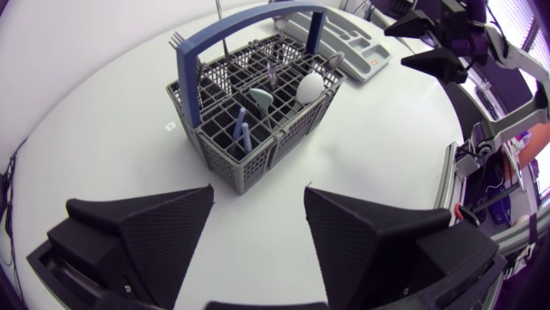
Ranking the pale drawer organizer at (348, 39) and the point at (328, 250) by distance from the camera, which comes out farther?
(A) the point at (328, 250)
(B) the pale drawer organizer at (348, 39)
B

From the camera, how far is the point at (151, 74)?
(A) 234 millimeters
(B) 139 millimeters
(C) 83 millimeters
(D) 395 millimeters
D

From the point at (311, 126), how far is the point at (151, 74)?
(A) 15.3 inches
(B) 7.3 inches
A

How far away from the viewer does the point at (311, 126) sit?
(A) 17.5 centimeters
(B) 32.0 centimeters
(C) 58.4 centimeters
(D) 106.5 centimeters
B

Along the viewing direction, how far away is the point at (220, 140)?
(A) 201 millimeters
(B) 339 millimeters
A

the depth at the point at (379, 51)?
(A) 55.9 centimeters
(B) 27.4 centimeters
A

